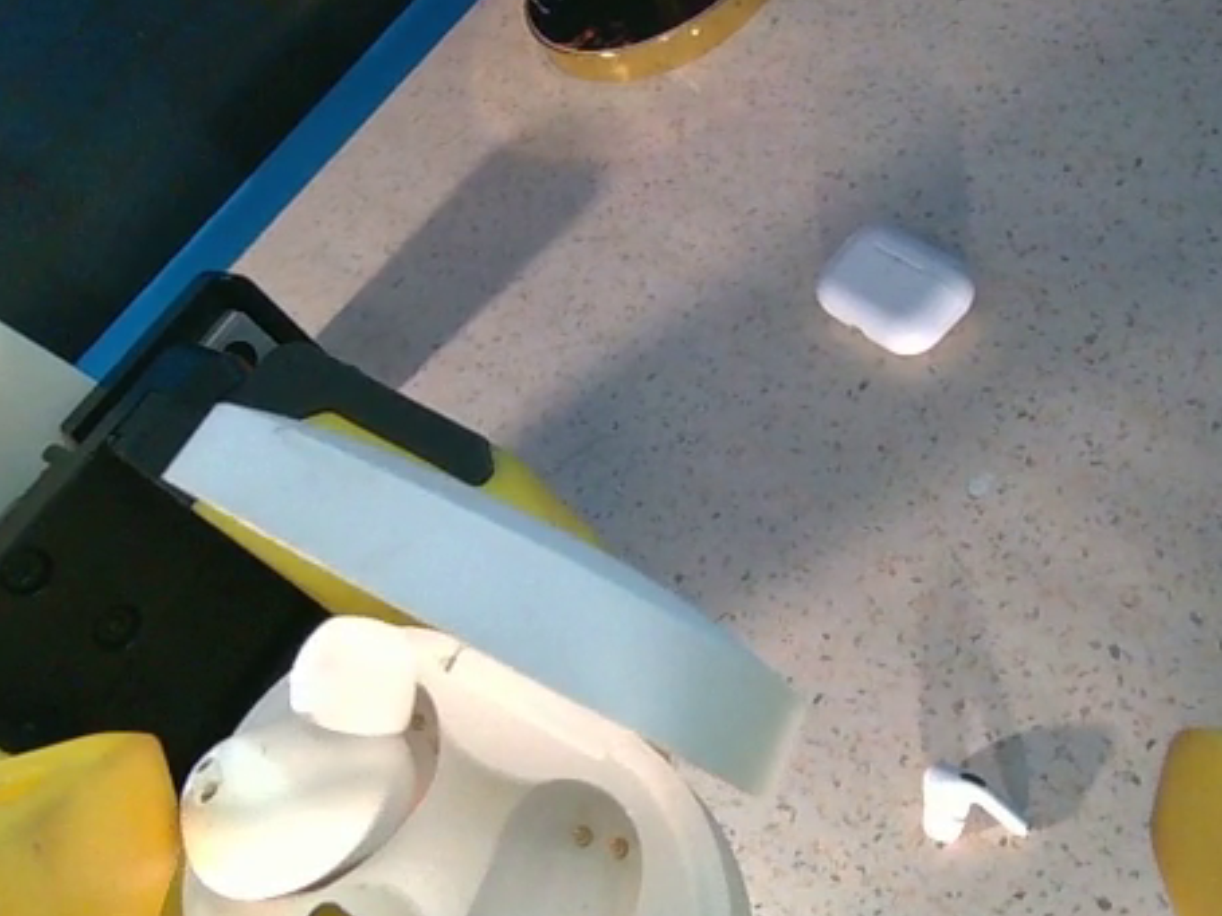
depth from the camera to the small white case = 0.41 meters
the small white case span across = 0.06 meters
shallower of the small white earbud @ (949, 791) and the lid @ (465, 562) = The lid
